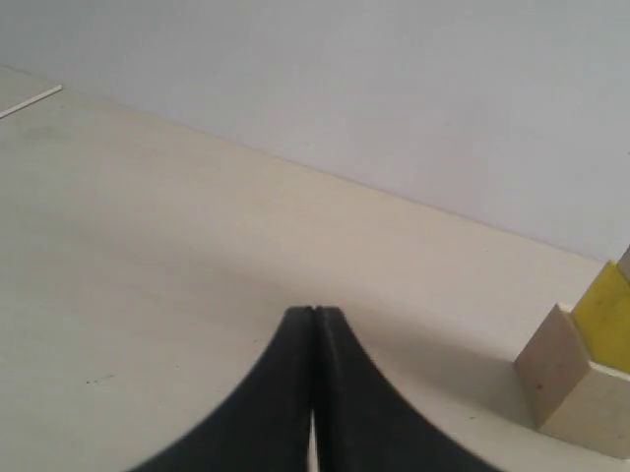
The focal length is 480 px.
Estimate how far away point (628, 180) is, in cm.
65.0
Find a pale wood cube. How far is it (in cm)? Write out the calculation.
Pixel: (578, 397)
Opposite edges: (538, 428), (608, 367)
Size in pixels = sqrt((608 - 538)^2 + (428 - 367)^2) = 93 px
Actual size ≈ 7.6 cm
Depth = focal length * actual size / size in pixels = 480 * 7.6 / 93 = 39.2 cm
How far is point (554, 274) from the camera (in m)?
0.64
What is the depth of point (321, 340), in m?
0.10
